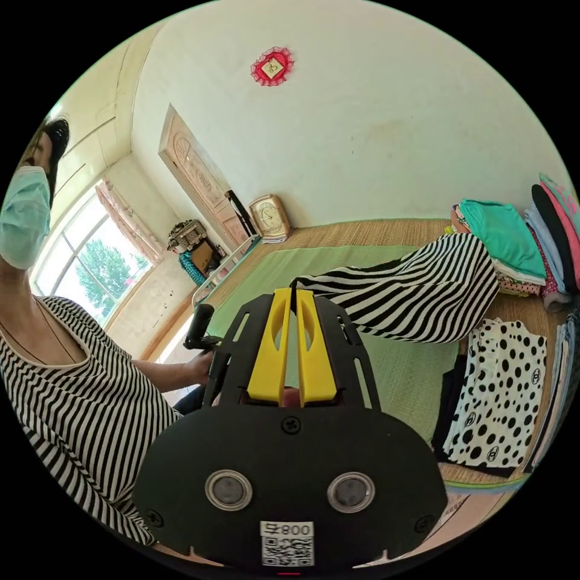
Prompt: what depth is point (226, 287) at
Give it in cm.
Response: 113.1 cm

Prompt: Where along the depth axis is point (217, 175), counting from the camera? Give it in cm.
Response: 123.8 cm

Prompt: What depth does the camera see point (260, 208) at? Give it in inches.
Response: 46.1 in

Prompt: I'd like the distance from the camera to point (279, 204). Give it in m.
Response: 1.056 m

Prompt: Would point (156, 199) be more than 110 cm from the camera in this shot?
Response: yes

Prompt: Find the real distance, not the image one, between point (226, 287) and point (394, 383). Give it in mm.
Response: 1104 mm

